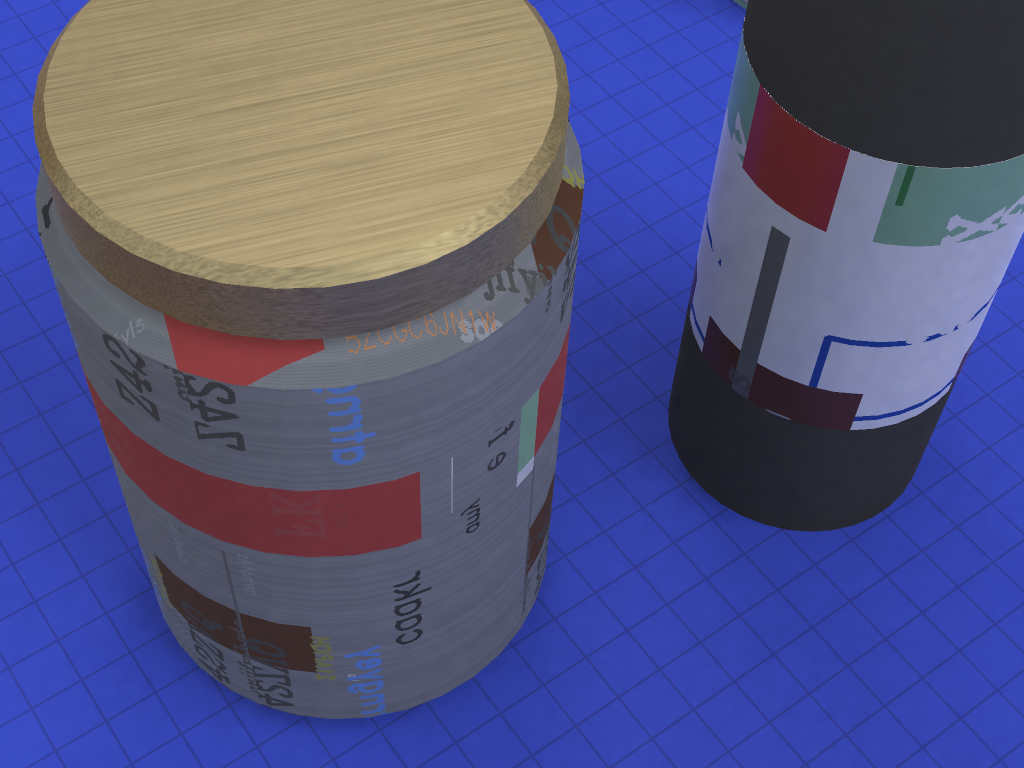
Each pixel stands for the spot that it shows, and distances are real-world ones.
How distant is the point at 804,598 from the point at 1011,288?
0.111 meters

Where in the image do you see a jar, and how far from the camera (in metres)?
(321, 322), 0.207 metres

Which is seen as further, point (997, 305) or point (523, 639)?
point (997, 305)

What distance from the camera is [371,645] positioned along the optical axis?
27.8cm

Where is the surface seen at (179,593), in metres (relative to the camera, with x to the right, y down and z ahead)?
(-0.062, 0.039, 0.282)

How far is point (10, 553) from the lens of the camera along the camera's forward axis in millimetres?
329

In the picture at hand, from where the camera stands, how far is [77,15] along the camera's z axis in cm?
22.9

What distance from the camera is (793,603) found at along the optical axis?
32.8 cm

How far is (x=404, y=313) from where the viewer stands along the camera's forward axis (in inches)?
8.29

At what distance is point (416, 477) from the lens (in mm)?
238

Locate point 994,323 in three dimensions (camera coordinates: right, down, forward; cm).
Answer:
(12.1, -1.5, 37.8)

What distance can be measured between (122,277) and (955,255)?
0.145 m

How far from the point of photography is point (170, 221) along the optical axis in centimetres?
20.5

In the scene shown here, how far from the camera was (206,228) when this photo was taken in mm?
204

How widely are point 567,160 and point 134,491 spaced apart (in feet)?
0.313

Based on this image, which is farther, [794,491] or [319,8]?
[794,491]

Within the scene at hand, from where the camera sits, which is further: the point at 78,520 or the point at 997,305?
the point at 997,305

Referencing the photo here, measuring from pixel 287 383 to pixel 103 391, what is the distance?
0.137 ft
